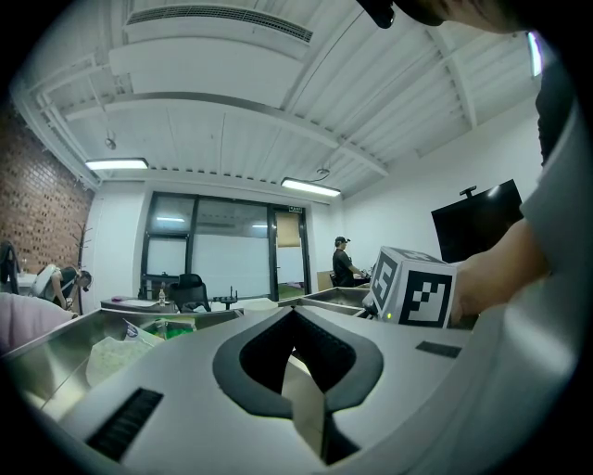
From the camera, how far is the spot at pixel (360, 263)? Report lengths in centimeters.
Looks like 330.7 centimeters.
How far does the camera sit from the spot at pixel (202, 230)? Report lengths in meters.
It's 2.542 meters away.
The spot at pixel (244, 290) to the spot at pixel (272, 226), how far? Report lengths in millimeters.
Best guess: 1564 millimeters.
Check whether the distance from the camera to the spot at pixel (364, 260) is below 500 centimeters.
yes
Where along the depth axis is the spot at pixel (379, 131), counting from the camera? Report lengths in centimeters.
Somewhere near 174.9 centimeters.
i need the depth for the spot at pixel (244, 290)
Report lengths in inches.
About 106.3 inches.
